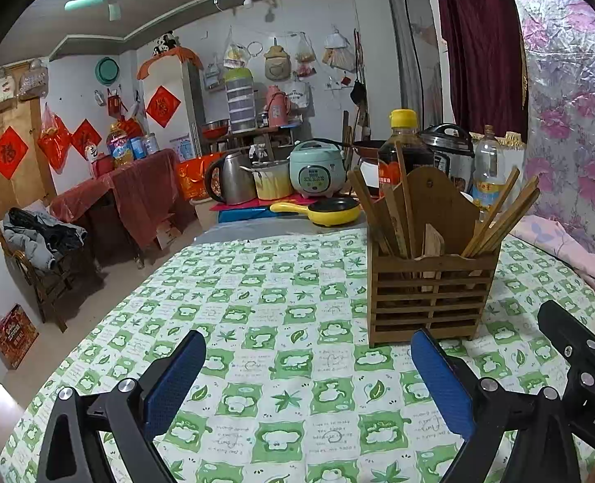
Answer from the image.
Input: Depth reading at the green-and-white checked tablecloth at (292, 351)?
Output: roughly 27.8cm
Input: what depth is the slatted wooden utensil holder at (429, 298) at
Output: roughly 23.3cm
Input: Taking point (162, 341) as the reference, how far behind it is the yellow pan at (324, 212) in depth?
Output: roughly 37.3cm
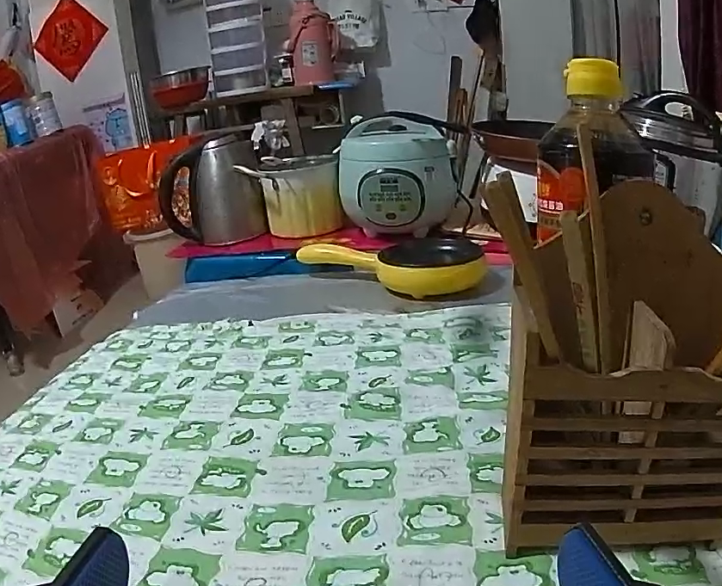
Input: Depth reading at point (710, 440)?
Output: roughly 22.4cm
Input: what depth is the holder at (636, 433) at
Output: roughly 23.1cm
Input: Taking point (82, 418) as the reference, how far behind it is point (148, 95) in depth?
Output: roughly 179.3cm
